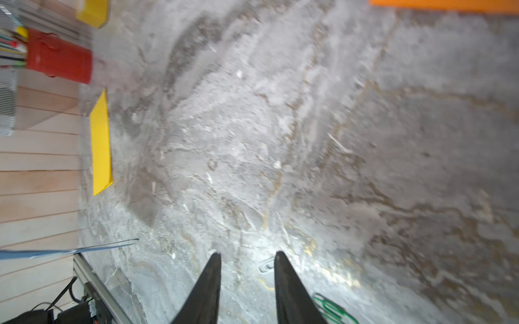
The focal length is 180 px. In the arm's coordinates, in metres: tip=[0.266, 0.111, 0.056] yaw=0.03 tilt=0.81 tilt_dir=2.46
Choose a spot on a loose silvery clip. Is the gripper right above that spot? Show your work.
Loose silvery clip: pixel (266, 266)
Spot straight below the gripper: (291, 234)
Error right in the picture ≈ -0.023 m
Error up in the picture ≈ -0.028 m
Picture right, in the arm's axes = (cos(yaw), sin(yaw)) = (cos(0.03), sin(0.03)) = (1.000, 0.030)
Picture up, in the arm's axes = (-sin(yaw), cos(yaw)) = (-0.030, 1.000)
Move = error right · picture right + error up · picture up = -0.023 · (1.000, 0.030) + (-0.028) · (-0.030, 1.000) = (-0.022, -0.029) m
New position = tip + move = (0.266, 0.111) + (-0.022, -0.029) = (0.244, 0.082) m
Length of the move = √((-0.022)² + (-0.029)²) = 0.036 m
Lined up (within 0.02 m)? 0.036 ≥ 0.02, so no
